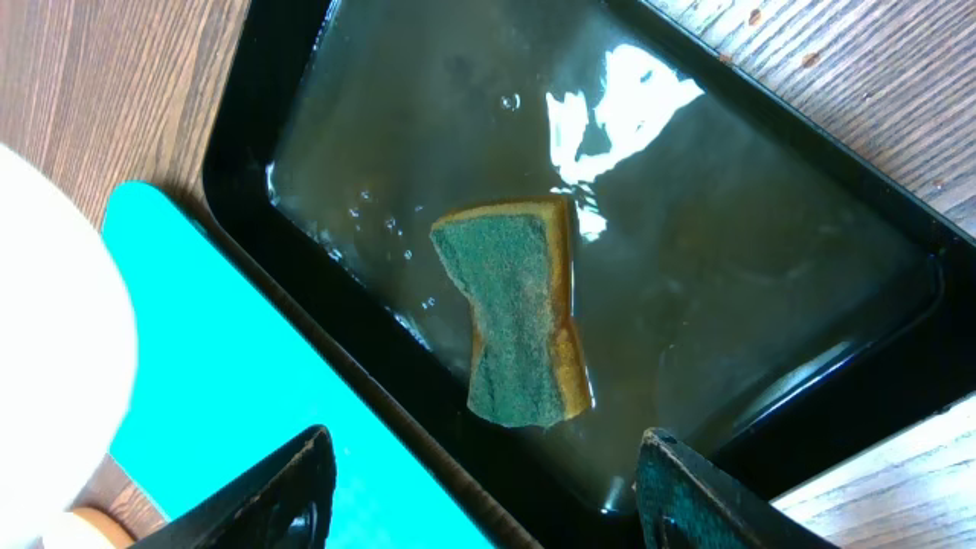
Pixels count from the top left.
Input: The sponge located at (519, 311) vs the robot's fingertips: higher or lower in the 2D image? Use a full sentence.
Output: In the 2D image, the sponge located at (519, 311) appears higher than the robot's fingertips.
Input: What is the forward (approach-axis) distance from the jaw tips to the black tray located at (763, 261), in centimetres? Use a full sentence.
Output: The forward offset of the black tray located at (763, 261) from the gripper's fingertips along the gripper's pointing direction is 9.2 cm.
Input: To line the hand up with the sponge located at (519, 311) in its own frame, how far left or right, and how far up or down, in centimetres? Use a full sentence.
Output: The alignment correction needed for the sponge located at (519, 311) in the gripper frame is 1.4 cm to the right and 2.8 cm down.
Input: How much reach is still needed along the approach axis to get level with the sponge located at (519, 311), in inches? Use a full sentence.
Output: Along the tool axis, the sponge located at (519, 311) sits beyond the tool tip by 4.2 in.
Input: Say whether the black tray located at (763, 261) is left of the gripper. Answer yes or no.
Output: No
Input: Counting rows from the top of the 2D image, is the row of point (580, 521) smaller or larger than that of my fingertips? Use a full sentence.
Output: The row number is larger for point (580, 521).
